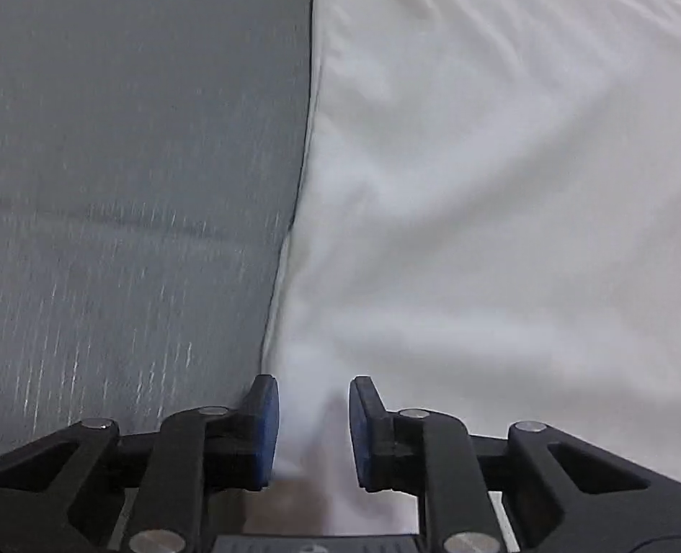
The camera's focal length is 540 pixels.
Prompt: Seen from the camera, which is farther off, point (235, 322) or point (568, 452)? Tell me briefly.
Response: Point (235, 322) is the farther one.

Prompt: Please give distance of point (51, 360) from the white long-sleeved shirt at (535, 123). (in centimetres) Tell me briefly.
Response: Just about 25.2 centimetres.

Prompt: From the camera's point of view, is point (51, 360) or the white long-sleeved shirt at (535, 123) farther away? Tell me briefly.
Response: Farther: the white long-sleeved shirt at (535, 123)

Prompt: Give an estimate of the distance between point (153, 494) and point (66, 181). (in centimetres) Tell me briefly.
Response: They're about 15.3 centimetres apart.

Prompt: How far off is point (508, 293) from whoever took this picture in centimetres? Tell me briefly.
Response: Estimated at 22.9 centimetres.

